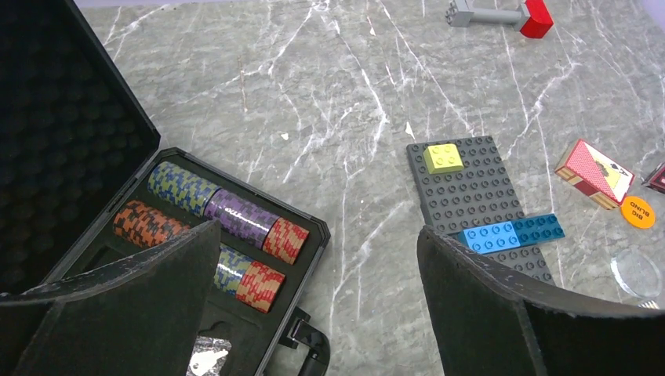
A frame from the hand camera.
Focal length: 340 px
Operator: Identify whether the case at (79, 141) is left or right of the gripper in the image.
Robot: Left
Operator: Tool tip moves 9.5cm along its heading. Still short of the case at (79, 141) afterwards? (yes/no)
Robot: Yes
